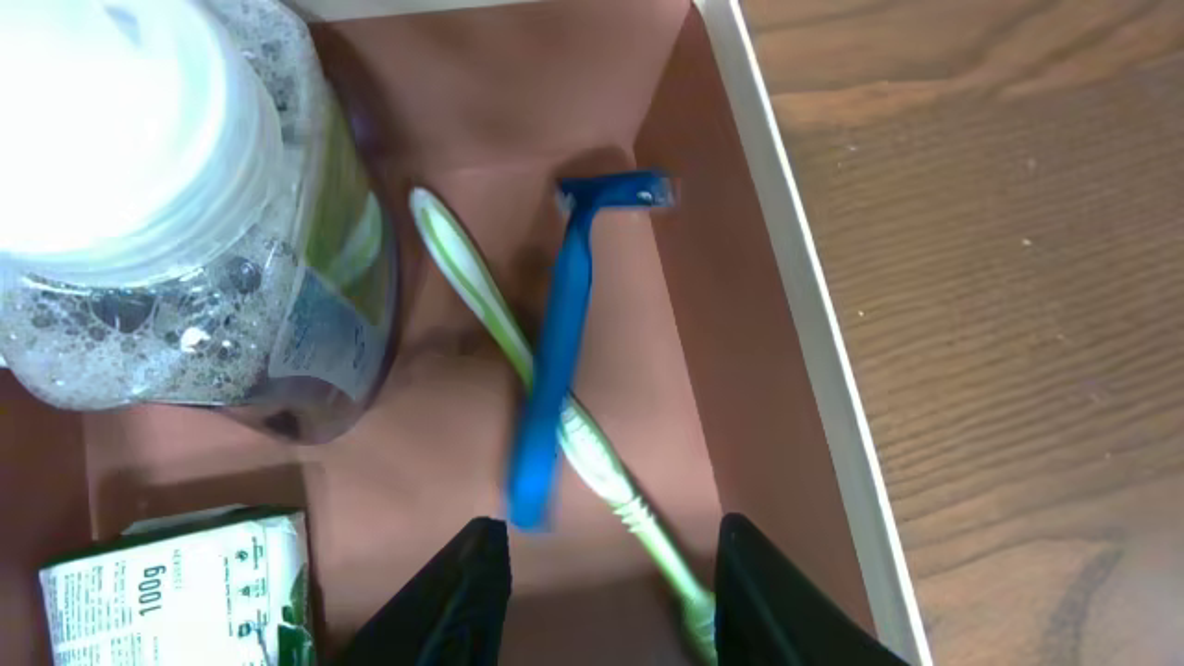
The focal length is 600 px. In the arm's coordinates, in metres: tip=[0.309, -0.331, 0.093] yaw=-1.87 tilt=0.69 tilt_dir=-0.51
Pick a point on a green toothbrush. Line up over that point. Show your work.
Green toothbrush: pixel (598, 465)
Where the gripper would land: (540, 508)
Gap right in the picture: about 0.019 m
Gap up in the picture: about 0.013 m
Picture right, in the arm's axes = (cos(yaw), sin(yaw)) = (cos(-1.87), sin(-1.87)) = (-0.295, -0.956)
Picture up, in the arm's axes = (-sin(yaw), cos(yaw)) = (0.956, -0.295)
Move = gap right * picture right + gap up * picture up = 0.019 * (-0.295, -0.956) + 0.013 * (0.956, -0.295) = (0.007, -0.022) m
Goal = tip + move = (0.309, -0.331) + (0.007, -0.022) = (0.316, -0.353) m
Distance to move = sqrt(0.007^2 + (-0.022)^2) = 0.023 m
Lined up to begin with (within 0.02 m)? 0.023 >= 0.02, so no
